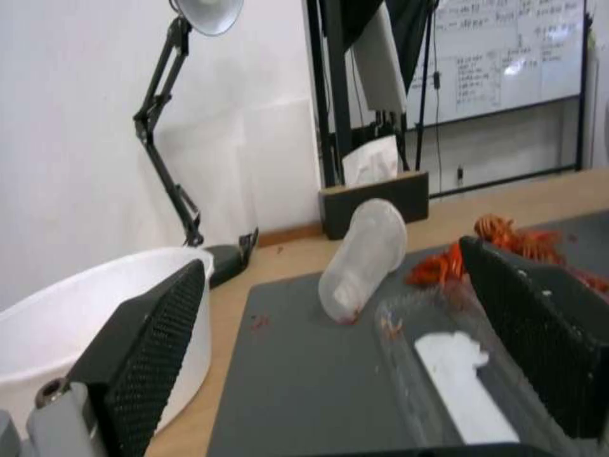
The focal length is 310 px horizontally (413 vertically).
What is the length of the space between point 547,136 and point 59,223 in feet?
11.942

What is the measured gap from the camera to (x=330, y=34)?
2.760 feet

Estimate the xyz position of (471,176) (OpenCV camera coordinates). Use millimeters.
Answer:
(1568, -391, 2879)

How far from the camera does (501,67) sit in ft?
8.224

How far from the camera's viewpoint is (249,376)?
33.9 cm

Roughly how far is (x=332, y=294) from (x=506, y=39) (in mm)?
2894

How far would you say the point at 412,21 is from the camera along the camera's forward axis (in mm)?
1325

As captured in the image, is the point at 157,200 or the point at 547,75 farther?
the point at 547,75

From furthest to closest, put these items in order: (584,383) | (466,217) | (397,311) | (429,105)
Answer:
1. (429,105)
2. (466,217)
3. (397,311)
4. (584,383)

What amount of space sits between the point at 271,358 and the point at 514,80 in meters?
3.009

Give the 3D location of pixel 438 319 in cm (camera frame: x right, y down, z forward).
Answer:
(15.0, 7.3, 34.5)

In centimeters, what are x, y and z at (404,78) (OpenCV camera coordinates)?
(43.3, -49.6, 132.9)

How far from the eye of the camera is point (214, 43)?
694 millimetres

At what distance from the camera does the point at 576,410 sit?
7.0 centimetres

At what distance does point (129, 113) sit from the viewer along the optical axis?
28.10 inches

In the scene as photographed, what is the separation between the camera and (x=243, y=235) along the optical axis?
740mm

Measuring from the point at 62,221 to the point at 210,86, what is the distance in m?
0.443

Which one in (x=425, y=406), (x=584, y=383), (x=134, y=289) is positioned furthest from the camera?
(x=134, y=289)

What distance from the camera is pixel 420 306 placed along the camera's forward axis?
1.216 ft

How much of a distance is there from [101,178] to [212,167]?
0.265 metres

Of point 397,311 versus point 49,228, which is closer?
point 397,311

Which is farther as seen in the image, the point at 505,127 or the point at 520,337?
the point at 505,127

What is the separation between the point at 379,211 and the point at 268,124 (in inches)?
13.55
